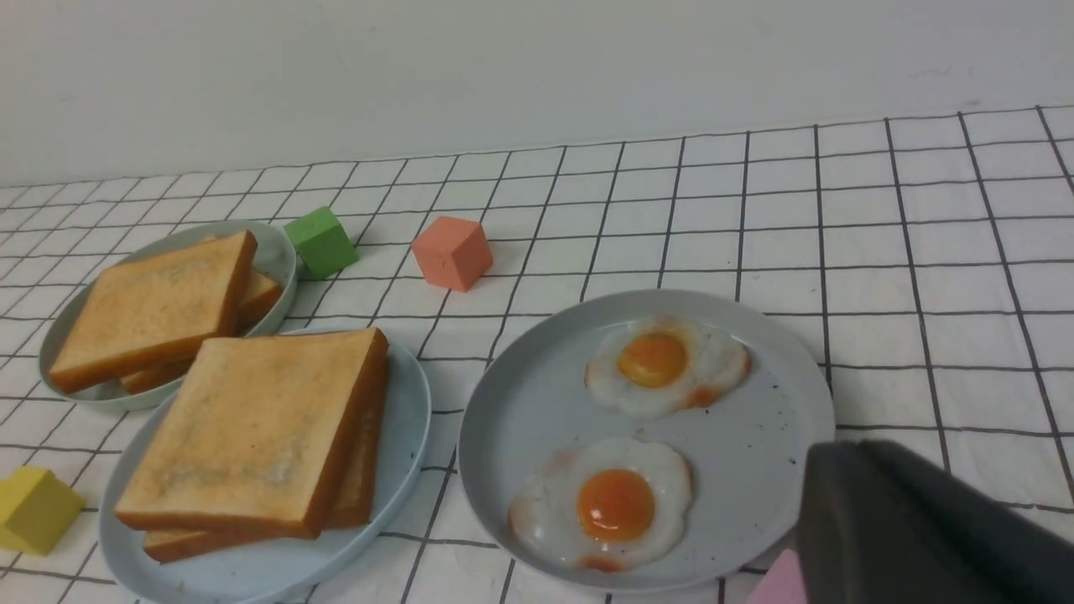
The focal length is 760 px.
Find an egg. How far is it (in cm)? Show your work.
Pixel: (598, 508)
Edge pixels: (518, 494), (684, 512)
Span in the image = √((684 - 518)² + (512 - 494)²) = 167 px
True span ≈ 8.0 cm
Distance from the camera = focal length × true span / span in the image = 760 × 8.0 / 167 = 36.4 cm
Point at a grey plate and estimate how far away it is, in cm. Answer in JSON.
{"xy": [534, 416], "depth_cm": 41.6}
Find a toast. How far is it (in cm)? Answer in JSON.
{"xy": [240, 471], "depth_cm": 38.7}
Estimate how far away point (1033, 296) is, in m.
0.40
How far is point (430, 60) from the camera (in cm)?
59.8
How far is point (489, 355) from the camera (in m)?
0.46
